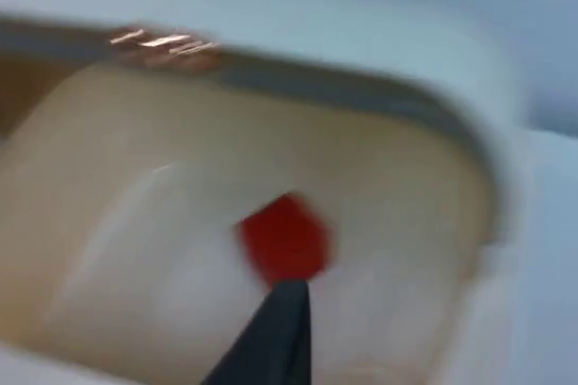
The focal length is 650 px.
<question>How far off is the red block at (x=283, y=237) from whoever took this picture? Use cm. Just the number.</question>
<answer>48.1</answer>
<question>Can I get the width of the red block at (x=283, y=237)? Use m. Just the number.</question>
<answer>0.061</answer>
